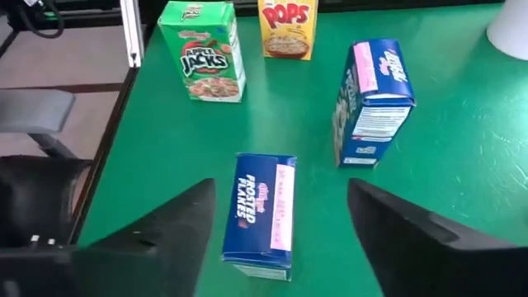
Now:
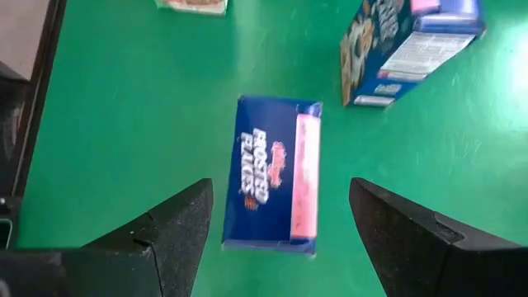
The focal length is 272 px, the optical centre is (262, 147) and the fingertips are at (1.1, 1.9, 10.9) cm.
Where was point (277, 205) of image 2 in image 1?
[261, 226]
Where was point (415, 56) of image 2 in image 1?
[373, 124]
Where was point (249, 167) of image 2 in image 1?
[242, 200]
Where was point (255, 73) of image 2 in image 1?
[263, 145]
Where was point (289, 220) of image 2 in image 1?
[269, 236]
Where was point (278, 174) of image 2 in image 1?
[262, 204]
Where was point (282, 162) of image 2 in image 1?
[265, 197]
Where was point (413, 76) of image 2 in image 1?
[381, 139]
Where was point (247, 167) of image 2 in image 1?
[241, 200]
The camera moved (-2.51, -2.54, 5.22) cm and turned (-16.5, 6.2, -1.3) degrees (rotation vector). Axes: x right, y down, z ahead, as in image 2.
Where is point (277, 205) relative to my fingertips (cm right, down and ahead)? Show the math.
In image 1: (261, 226)
Lens distortion: small
Corrected for the turn = (261, 226) rotated by (16.5, -6.2, 1.3) degrees = (231, 145)
Disparity in y = 145 - 205 = -60 px
Pixels from centre = 145 - 147 = -2 px
Depth = (focal length × move down - pixels from centre × move ahead) / disparity = (272 × (-2.54) - (-2) × 5.22) / (-60) = (-690.88 - (-10.44)) / (-60) = -680.44 / (-60) = 11.3 cm
Right of the camera = (x - centre x) × depth / focal length = (277 - 262) × 11.3 / 272 = 0.6 cm
Down from the camera = (y - centre y) × depth / focal length = (205 - 147) × 11.3 / 272 = 2.4 cm
Offset = (right, down, depth) - fingertips = (0.6, 2.4, 11.3) - (1.1, 1.9, 10.9) = (-0.5, 0.5, 0.4) cm
If I closed now, would that point be between the fingertips? yes
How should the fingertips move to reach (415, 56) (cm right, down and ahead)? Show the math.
In image 1: (373, 124)
Lens distortion: small
Corrected for the turn = (373, 124) rotated by (16.5, -6.2, 1.3) degrees = (347, 46)
Disparity in x = 347 - 415 = -68 px
Pixels from centre = 347 - 262 = 85 px
Depth = (focal length × move right - pixels from centre × move ahead) / disparity = (272 × (-2.51) - 85 × 5.22) / (-68) = (-682.72 - 443.7) / (-68) = -1126.42 / (-68) = 16.6 cm
Right of the camera ≈ 9.5 cm
Down from the camera ≈ -5.6 cm
Offset = (right, down, depth) - fingertips = (9.5, -5.6, 16.6) - (1.1, 1.9, 10.9) = (8.4, -7.5, 5.7) cm
If I closed now, would that point be between the fingertips? no
